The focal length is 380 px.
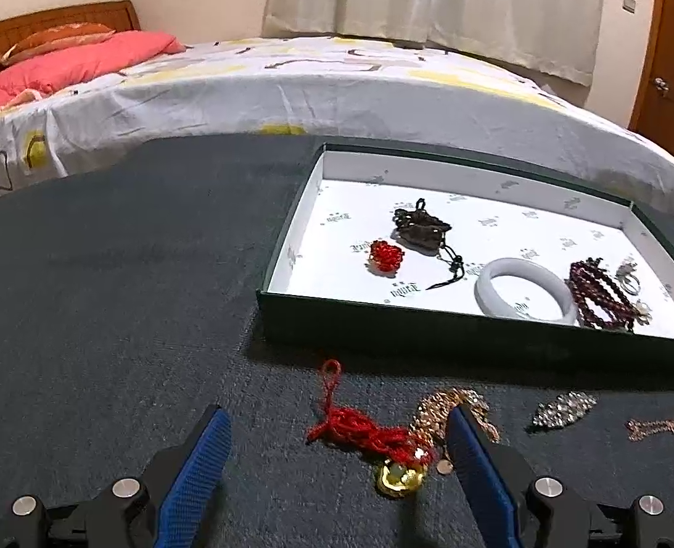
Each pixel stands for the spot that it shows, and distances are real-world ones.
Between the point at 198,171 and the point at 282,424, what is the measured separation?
0.298 meters

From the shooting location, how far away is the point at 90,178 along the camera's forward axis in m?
0.363

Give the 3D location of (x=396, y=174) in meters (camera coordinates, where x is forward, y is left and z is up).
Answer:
(0.333, -0.053, 0.090)

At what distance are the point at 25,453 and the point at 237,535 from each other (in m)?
0.114

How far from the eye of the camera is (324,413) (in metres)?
0.155

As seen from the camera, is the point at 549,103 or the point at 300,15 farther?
the point at 300,15

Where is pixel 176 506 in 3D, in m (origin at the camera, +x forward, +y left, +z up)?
(0.067, 0.036, -0.050)

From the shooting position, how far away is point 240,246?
252 mm

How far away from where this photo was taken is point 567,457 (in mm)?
136

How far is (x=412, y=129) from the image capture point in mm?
526

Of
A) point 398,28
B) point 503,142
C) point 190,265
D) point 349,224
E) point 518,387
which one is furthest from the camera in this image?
point 398,28

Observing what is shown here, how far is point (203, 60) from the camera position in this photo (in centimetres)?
84.0

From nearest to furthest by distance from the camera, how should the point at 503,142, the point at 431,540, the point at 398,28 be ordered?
the point at 431,540, the point at 503,142, the point at 398,28

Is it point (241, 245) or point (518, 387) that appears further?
point (241, 245)

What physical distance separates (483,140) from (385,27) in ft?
4.651

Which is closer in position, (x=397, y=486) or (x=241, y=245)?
(x=397, y=486)

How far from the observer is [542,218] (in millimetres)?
318

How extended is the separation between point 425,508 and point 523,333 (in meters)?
0.088

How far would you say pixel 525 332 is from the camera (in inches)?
6.16

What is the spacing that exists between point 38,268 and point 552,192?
453mm

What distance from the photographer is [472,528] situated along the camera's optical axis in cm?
11.4

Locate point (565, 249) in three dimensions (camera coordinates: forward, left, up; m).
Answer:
(0.277, -0.189, 0.025)

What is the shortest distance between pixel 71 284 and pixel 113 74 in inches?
37.49
